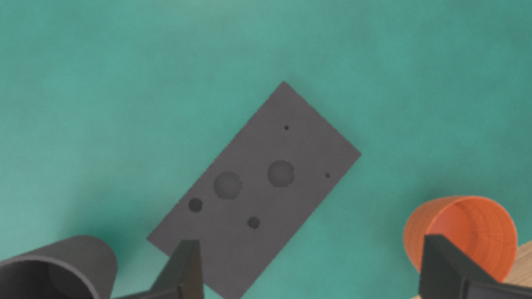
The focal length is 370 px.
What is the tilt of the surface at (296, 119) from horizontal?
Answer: 0 deg
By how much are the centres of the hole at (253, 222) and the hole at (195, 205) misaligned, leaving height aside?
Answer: 2.3 in
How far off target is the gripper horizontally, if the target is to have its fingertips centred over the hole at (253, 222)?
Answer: 1.9 in
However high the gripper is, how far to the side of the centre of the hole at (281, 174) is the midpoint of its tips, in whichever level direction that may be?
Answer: 1.9 in
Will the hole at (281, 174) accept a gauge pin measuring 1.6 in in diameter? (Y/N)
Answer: N
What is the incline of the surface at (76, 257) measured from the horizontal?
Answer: 83 deg
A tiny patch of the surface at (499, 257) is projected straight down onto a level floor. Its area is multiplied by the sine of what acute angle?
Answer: 9 deg
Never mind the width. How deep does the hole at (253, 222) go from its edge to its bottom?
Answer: 0.2 in
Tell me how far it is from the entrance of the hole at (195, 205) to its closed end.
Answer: 0.3 in
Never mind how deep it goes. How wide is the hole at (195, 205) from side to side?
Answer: 0.5 in
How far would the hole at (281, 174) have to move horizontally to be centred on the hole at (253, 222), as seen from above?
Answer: 2.2 in
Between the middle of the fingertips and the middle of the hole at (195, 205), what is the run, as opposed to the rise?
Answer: 1.7 in
